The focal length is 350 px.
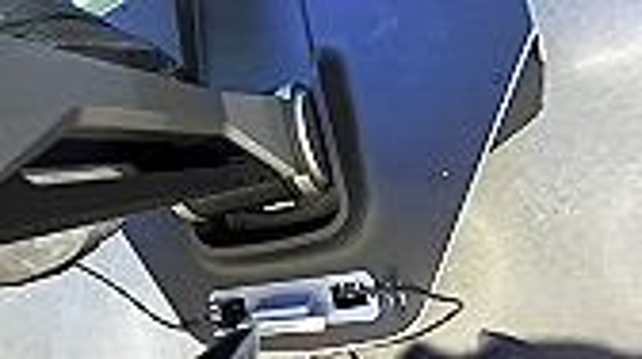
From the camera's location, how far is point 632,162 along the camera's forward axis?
544mm

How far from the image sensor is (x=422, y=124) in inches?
14.23

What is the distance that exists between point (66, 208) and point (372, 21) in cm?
34.3

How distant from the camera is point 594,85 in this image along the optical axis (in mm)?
564

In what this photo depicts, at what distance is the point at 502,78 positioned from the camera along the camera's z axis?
340 millimetres

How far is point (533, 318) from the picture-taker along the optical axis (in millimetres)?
605

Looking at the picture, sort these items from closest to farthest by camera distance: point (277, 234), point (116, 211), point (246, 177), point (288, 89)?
point (116, 211) → point (246, 177) → point (288, 89) → point (277, 234)

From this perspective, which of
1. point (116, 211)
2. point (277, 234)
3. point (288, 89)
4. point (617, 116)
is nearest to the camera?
point (116, 211)

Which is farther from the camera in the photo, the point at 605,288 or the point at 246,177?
the point at 605,288

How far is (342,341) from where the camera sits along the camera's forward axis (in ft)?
1.28

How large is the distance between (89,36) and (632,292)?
2.604ft

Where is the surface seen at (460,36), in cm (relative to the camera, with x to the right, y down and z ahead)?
(14.4, -14.7, 35.3)

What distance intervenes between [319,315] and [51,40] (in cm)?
35.0

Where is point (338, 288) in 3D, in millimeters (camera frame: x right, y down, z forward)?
(20, 122, 385)

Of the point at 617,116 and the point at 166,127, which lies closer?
the point at 166,127

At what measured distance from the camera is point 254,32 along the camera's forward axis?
0.47 meters

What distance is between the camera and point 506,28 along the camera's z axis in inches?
13.40

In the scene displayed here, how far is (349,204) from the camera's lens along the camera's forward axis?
378 millimetres

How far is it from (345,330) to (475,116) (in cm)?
26.9

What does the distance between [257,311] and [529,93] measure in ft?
1.29

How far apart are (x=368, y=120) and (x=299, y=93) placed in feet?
0.28

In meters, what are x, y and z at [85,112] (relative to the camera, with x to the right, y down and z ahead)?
(-0.097, -0.028, 0.142)

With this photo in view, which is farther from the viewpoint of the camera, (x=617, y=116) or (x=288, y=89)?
(x=617, y=116)
